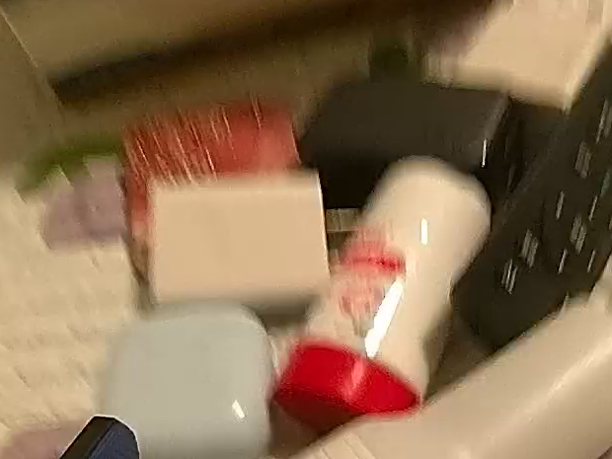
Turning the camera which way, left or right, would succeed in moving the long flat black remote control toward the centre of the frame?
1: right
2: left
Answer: 1: right
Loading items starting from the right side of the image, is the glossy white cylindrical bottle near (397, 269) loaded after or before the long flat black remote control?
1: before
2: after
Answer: 2: after
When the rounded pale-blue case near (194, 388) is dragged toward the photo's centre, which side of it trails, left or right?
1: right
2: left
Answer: 2: left
